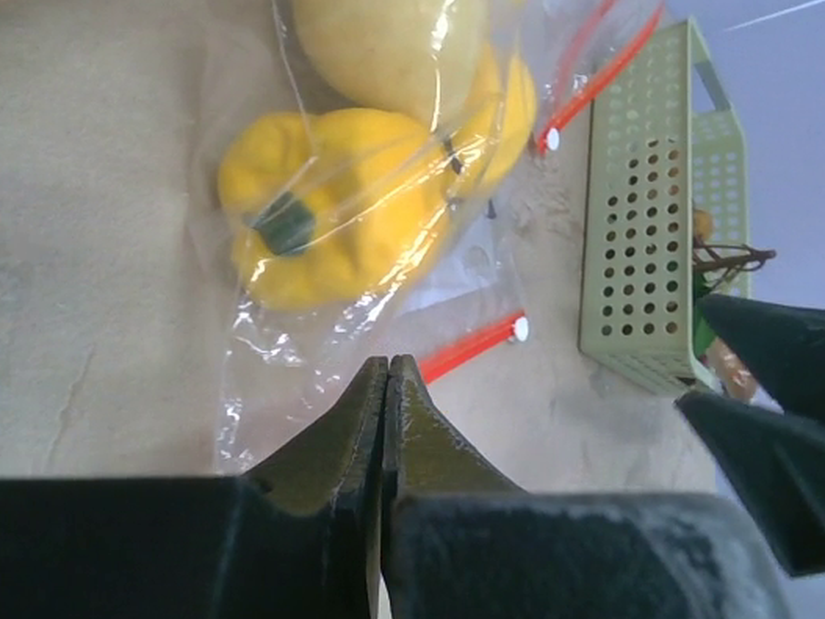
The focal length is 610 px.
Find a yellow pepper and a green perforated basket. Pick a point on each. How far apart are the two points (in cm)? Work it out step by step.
Yellow pepper: at (332, 198), depth ≈ 18.8 cm
Green perforated basket: at (662, 157), depth ≈ 45.5 cm
Difference across the image ≈ 21.6 cm
Depth difference = 45.5 - 18.8 = 26.7 cm
Total distance = √(difference across the image² + depth difference²) = √(21.6² + 26.7²) = 34.3 cm
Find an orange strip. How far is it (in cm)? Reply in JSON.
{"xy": [489, 337], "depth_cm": 35.3}
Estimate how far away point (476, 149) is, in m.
0.249
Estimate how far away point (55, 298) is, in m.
0.175
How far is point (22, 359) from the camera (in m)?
0.167
